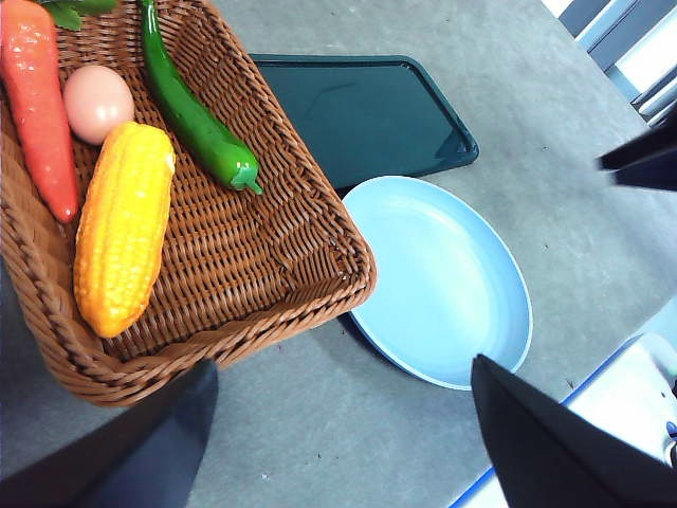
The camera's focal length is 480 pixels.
How far does the red-orange carrot at column 37, row 101 sit from the gripper fingertips? [cm]
around 27.6 cm

How far in front of the tool tip does the orange-yellow corn at column 122, row 228 sit along the gripper's axis, ignoring sideways offset? [cm]
around 14.9 cm

how far is the hand from the green pepper at column 196, row 122 at the finger tips
[cm]
around 28.3 cm

What is the projected distance from the fingertips to the plate at column 440, row 282 along the approach direction? [cm]
around 29.0 cm

Distance the end effector must still advance to draw level with the tan egg at column 98, row 103? [cm]
around 21.7 cm

Determine if the brown wicker basket at column 253, row 249 is positioned left of the end effector.
yes

Q: lateral offset of the orange-yellow corn at column 122, row 228 from the end effector's fingertips. [cm]
left 12.5 cm

If the hand keeps moving straight where it points, how far until the fingertips are level with the brown wicker basket at column 253, row 249? [cm]
around 22.5 cm

